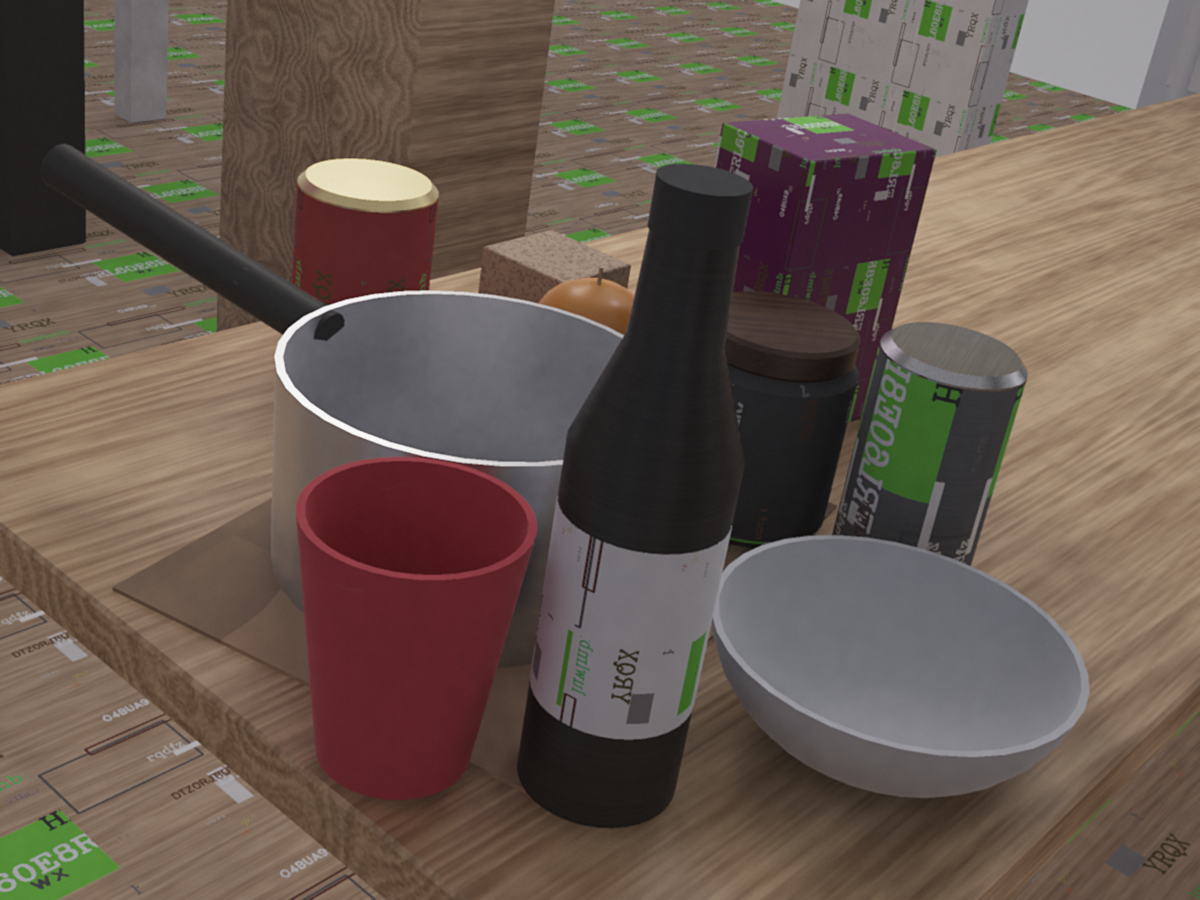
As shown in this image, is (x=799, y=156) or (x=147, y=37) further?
(x=147, y=37)

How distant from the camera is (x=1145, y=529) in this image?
82.0 centimetres

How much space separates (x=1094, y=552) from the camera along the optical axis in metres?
0.788

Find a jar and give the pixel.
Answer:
(788, 411)

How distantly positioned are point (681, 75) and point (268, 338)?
3.788m

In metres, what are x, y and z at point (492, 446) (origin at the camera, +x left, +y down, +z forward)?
(0.053, -0.002, 0.752)

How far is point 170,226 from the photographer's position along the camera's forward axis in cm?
70.2

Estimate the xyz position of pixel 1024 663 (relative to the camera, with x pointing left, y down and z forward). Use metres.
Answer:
(-0.175, 0.088, 0.629)

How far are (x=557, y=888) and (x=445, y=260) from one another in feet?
5.079

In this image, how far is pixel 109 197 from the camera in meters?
0.712

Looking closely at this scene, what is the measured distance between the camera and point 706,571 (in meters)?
0.506

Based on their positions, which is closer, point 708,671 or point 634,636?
point 634,636

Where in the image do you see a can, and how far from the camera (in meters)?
(931, 438), 0.663 meters

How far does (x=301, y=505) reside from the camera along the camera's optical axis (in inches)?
20.27

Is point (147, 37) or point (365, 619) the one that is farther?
point (147, 37)

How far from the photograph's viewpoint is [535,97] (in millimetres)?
2004

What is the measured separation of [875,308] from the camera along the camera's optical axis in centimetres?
85.2

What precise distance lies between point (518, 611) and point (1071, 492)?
1.248 ft

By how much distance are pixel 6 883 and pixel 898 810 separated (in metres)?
1.041
